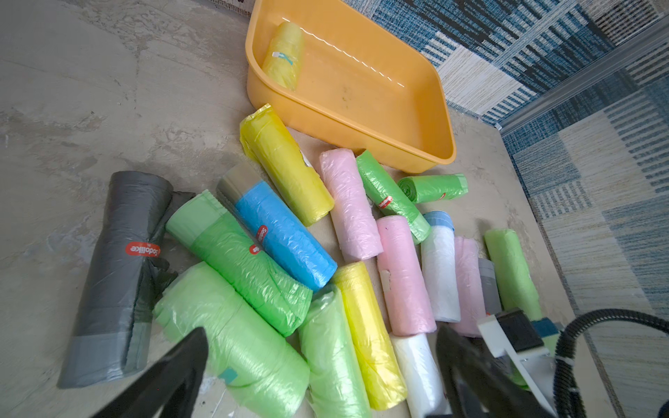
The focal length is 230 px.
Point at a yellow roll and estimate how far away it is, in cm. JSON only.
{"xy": [268, 142], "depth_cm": 26.2}
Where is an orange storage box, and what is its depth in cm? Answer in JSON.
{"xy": [368, 100], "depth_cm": 43.5}
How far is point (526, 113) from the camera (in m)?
0.657
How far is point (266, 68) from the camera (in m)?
0.297
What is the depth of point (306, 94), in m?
0.366
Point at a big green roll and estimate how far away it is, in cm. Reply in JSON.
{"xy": [338, 394], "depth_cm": 20.2}
